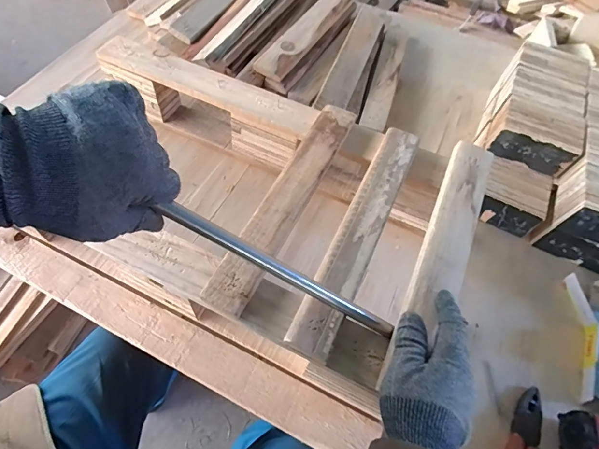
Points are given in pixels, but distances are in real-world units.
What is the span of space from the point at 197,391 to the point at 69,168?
0.93 metres

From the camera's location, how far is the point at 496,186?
617 mm

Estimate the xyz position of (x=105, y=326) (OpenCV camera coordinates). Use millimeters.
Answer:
(-264, 138, 474)

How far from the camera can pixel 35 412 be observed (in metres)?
0.47

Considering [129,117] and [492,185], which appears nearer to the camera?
[129,117]

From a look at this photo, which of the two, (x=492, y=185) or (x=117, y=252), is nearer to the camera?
(x=117, y=252)

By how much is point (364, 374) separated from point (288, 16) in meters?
0.76

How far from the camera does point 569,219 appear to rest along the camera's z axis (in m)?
0.56

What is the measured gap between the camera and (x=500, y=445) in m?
0.46

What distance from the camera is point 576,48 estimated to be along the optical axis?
2.742 feet

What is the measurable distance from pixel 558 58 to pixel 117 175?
83.1cm

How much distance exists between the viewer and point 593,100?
66.7 centimetres

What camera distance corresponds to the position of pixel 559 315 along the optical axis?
56.5 centimetres

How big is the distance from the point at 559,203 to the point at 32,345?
4.013 feet

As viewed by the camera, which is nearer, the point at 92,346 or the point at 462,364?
the point at 462,364

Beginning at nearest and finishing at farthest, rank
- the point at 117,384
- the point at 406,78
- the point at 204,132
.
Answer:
the point at 117,384 < the point at 204,132 < the point at 406,78

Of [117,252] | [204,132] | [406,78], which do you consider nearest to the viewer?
[117,252]

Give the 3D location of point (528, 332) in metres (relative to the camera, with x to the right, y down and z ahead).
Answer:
(0.323, 0.154, 0.547)

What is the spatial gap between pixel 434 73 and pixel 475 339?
609mm

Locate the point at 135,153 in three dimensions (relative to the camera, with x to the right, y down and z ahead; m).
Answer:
(-0.114, -0.049, 0.243)

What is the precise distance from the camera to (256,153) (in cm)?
63.0

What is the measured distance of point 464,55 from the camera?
93.0 centimetres

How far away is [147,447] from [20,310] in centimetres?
49.9
